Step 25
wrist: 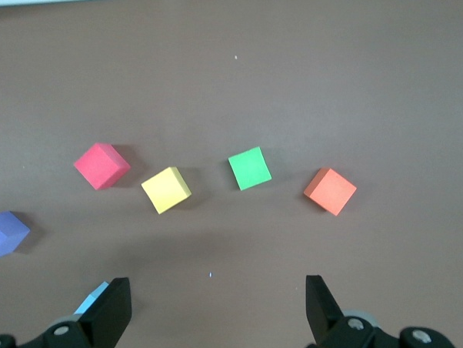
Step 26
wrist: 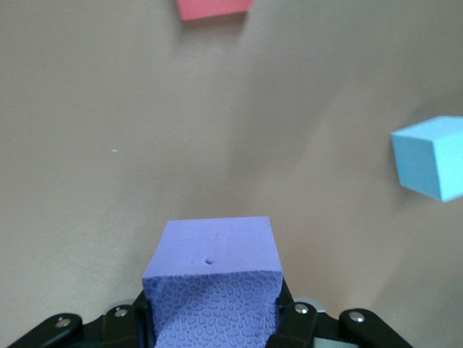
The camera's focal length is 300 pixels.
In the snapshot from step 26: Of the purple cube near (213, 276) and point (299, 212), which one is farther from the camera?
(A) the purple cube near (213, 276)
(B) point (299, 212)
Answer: B
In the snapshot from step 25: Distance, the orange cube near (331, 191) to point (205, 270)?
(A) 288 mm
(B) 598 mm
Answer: A
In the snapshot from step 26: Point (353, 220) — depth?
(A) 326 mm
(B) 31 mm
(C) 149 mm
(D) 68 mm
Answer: A
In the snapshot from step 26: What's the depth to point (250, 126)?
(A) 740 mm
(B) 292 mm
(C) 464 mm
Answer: B
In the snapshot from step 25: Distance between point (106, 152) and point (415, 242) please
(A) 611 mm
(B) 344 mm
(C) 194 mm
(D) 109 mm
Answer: A
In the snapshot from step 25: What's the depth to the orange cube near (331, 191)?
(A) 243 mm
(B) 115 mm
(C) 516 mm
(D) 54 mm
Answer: C
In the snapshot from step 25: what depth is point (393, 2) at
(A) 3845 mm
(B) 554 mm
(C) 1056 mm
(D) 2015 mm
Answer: B
